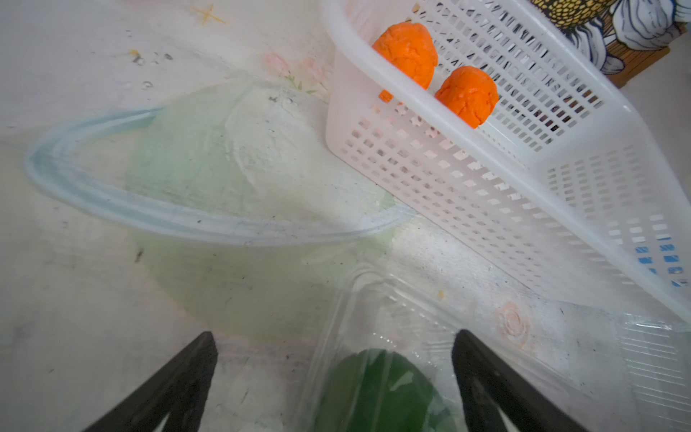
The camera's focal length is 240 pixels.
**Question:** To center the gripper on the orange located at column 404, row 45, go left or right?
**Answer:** right

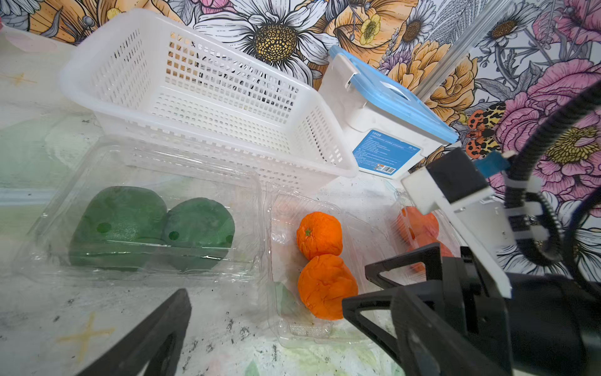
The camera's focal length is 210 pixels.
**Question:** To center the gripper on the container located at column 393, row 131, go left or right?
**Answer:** right

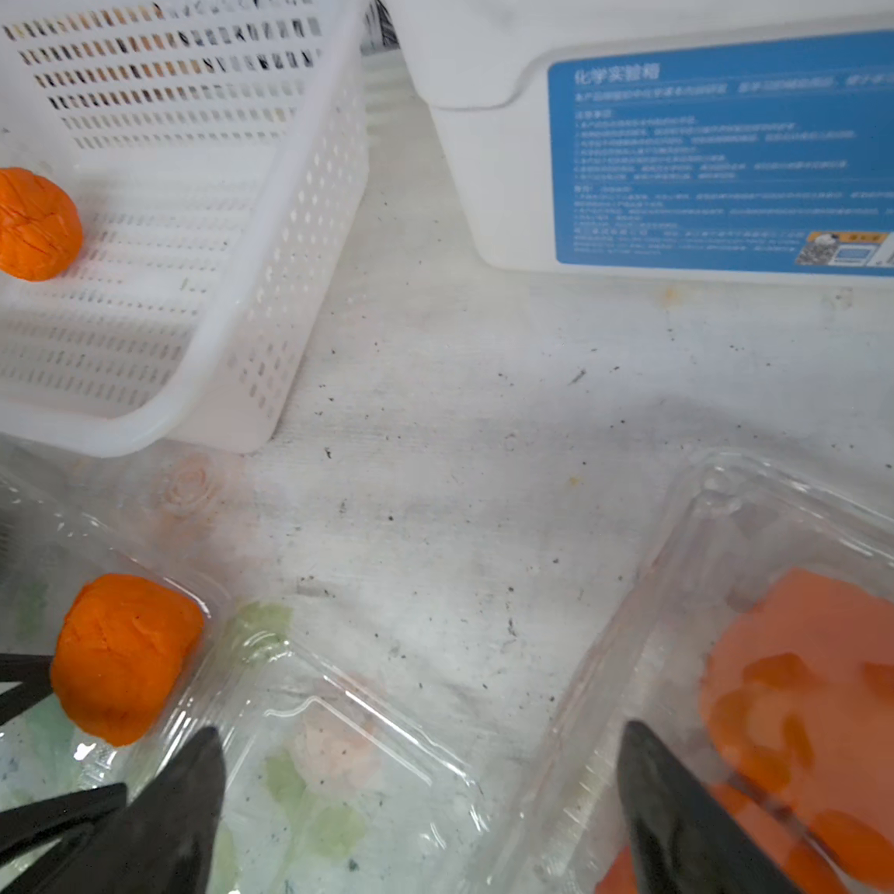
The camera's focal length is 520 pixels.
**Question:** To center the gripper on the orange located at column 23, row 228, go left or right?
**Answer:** left

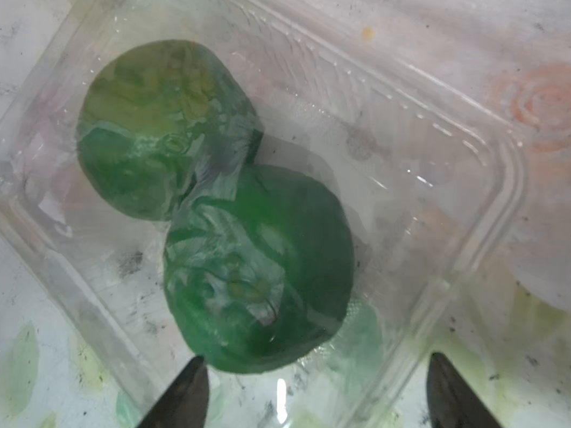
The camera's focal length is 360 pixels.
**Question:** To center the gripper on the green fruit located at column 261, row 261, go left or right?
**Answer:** left

